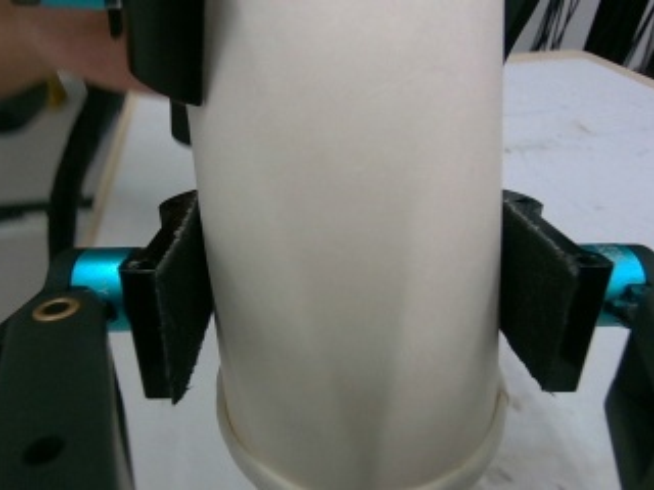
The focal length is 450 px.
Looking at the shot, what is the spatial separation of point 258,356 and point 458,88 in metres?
0.060

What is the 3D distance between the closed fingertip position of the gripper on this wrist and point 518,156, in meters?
0.276

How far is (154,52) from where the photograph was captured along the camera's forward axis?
8.1cm

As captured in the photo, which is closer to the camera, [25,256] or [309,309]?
[309,309]

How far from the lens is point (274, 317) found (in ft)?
0.267

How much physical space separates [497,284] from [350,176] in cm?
4.3

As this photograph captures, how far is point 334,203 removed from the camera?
0.239 feet

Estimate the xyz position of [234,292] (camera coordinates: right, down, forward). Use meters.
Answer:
(-0.018, 0.009, 0.085)

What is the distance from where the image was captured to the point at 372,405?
0.082m

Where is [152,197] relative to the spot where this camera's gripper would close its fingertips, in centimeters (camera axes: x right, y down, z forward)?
(-12.3, -3.9, 18.4)

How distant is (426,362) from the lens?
0.271 feet

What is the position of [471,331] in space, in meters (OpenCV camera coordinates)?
(0.028, 0.017, 0.086)

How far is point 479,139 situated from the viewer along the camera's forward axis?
0.261 feet

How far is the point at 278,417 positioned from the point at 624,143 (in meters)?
0.383

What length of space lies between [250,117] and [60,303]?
0.044 meters

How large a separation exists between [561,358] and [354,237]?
0.045 metres

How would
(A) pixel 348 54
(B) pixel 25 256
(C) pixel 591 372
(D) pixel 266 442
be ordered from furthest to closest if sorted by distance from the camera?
(B) pixel 25 256
(C) pixel 591 372
(D) pixel 266 442
(A) pixel 348 54

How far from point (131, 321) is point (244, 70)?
0.047m

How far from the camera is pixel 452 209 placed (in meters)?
0.079

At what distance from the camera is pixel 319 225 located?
0.074m

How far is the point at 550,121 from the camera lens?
390mm

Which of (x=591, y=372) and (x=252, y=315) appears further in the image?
(x=591, y=372)

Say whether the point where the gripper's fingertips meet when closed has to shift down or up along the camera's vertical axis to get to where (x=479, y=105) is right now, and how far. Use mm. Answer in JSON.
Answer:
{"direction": "up", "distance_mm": 31}

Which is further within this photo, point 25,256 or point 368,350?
point 25,256

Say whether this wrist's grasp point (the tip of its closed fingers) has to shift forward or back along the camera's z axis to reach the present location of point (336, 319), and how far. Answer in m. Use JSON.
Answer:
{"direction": "back", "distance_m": 0.034}

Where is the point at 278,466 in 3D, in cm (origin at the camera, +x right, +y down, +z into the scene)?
(-1.0, 4.5, 9.0)

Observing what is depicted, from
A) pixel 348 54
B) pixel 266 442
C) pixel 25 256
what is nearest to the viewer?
pixel 348 54
